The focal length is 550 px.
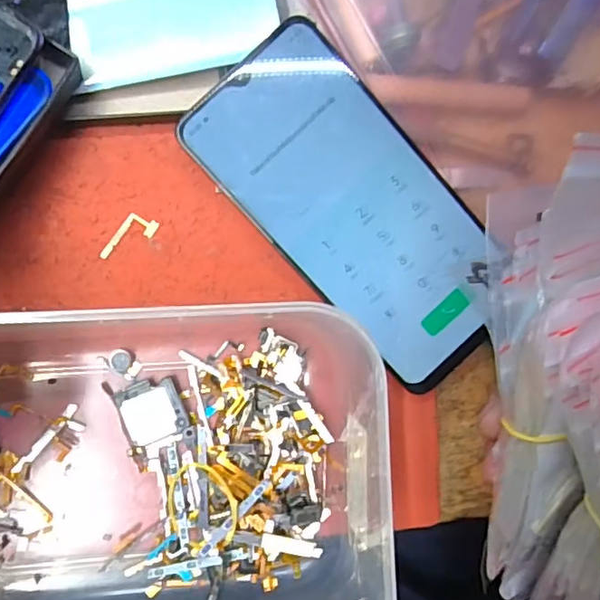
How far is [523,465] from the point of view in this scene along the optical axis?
0.599 ft

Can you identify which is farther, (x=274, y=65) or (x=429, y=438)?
(x=429, y=438)

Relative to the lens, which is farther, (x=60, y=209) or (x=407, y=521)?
(x=407, y=521)

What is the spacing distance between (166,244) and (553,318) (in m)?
0.153

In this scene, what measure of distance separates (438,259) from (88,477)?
17.3 cm

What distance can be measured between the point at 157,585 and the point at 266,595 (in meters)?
0.046

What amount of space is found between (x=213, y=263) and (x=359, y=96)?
0.092 meters

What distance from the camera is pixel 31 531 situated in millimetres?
226

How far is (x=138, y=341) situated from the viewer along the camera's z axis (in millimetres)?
234

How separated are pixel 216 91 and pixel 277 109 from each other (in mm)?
25

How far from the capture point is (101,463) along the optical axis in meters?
0.230

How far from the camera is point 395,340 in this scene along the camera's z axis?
237 mm

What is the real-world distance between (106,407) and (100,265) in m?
0.059

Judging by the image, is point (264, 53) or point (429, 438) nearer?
point (264, 53)

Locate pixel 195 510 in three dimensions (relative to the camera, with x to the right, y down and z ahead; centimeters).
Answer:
(-4.3, 8.7, 22.8)

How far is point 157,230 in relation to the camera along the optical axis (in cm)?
23.5

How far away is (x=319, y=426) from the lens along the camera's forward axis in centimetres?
23.5

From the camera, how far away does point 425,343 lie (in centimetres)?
23.8

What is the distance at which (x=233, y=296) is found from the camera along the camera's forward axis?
0.788ft

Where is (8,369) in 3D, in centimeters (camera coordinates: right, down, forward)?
(-11.8, 2.8, 22.4)

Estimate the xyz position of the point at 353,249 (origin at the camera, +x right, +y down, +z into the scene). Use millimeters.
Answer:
(22, -21, 231)
